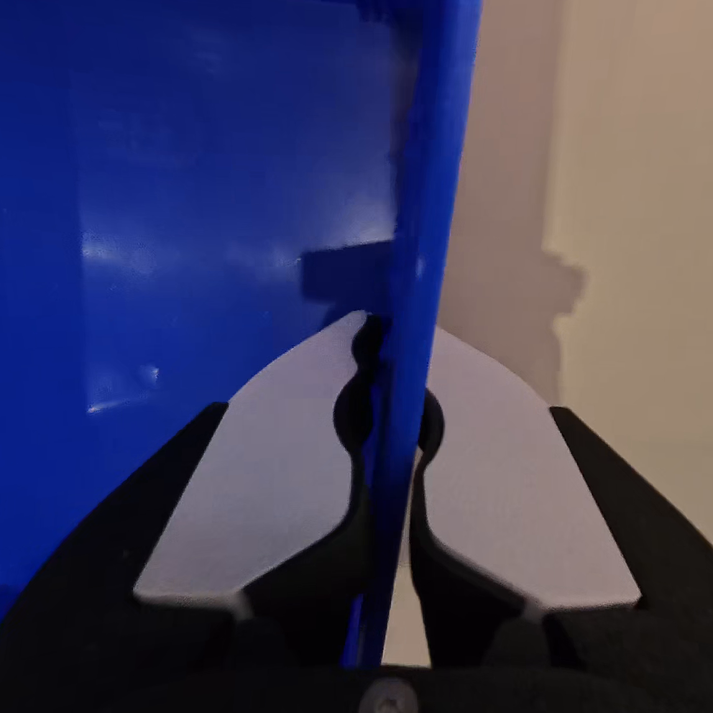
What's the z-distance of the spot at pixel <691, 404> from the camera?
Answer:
Looks like 173 millimetres.
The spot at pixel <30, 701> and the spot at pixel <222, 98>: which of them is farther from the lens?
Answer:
The spot at pixel <222, 98> is the more distant one.
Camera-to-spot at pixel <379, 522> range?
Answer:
Close to 98 millimetres.
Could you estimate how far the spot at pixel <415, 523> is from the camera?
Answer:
71 millimetres, roughly.
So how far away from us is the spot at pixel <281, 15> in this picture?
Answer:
Depth: 151 millimetres.
